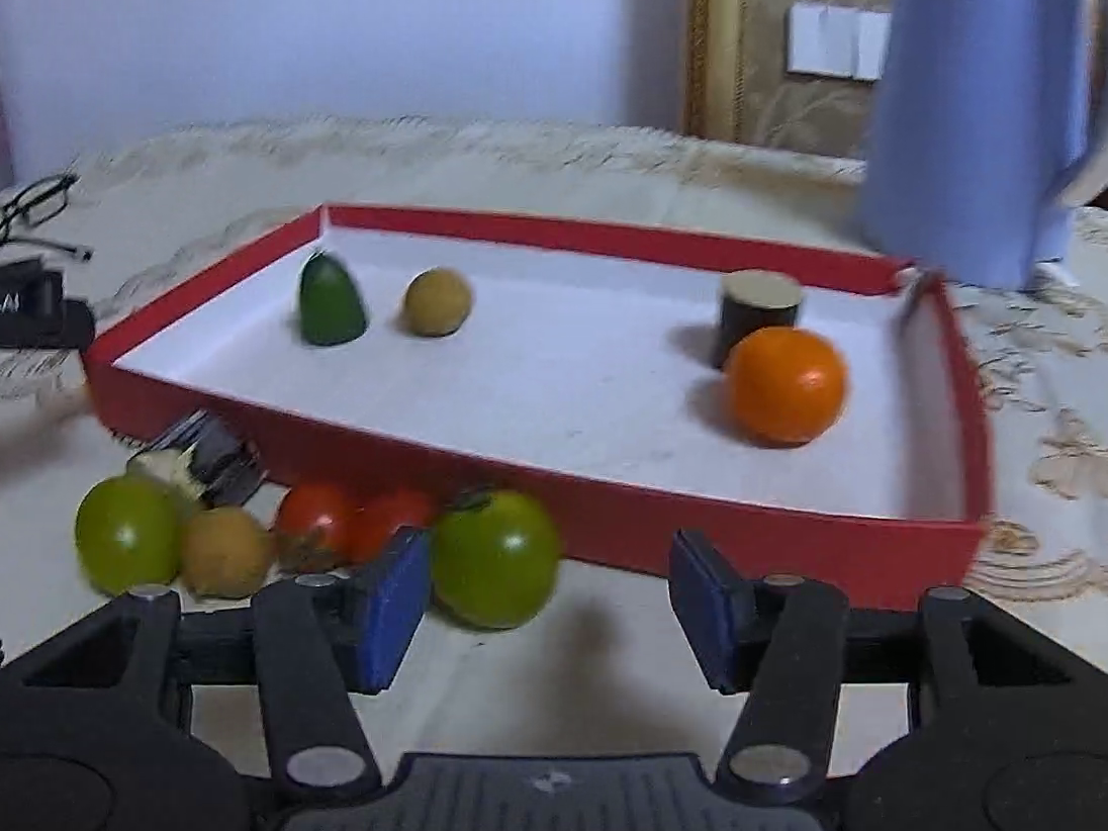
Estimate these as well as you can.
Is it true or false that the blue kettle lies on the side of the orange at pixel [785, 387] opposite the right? false
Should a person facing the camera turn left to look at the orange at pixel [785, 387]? yes
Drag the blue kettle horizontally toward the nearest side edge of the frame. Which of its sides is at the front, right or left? right
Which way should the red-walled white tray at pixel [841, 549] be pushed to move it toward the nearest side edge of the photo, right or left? right
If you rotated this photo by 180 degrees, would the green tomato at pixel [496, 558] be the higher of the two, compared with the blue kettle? yes
